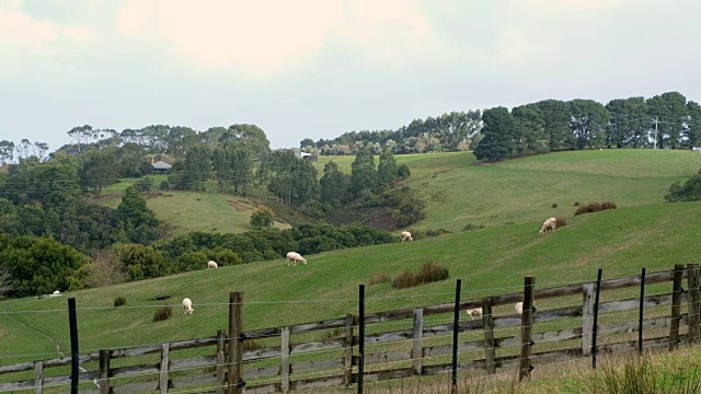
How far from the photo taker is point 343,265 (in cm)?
4228

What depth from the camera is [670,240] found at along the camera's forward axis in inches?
1310

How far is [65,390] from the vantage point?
2528cm

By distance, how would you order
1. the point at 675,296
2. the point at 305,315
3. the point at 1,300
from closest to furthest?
the point at 675,296, the point at 305,315, the point at 1,300

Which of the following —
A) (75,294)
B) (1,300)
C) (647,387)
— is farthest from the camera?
(1,300)

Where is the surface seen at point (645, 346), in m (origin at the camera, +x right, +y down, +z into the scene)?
(5.63, 2.85, 14.93)

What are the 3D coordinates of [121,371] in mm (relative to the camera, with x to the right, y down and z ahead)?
(-3763, 2865, 12844)

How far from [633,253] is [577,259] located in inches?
92.6

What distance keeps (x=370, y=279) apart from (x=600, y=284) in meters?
22.7

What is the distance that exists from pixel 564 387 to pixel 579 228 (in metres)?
30.6

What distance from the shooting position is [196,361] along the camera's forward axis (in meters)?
12.4

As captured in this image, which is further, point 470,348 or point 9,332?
point 9,332

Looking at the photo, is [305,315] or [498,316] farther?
[305,315]

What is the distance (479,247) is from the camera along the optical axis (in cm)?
4116

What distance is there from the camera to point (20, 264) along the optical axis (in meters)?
77.3

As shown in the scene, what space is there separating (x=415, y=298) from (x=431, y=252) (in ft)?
40.1

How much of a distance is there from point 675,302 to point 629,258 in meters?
17.2

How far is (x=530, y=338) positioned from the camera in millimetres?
13125

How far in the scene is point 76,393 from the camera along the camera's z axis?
869cm

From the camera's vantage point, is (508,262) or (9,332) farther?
(9,332)

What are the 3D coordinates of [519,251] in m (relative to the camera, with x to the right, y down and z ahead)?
(8.22, 2.63, 38.03)

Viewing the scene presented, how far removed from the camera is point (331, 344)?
12906mm

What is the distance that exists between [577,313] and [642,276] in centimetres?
155
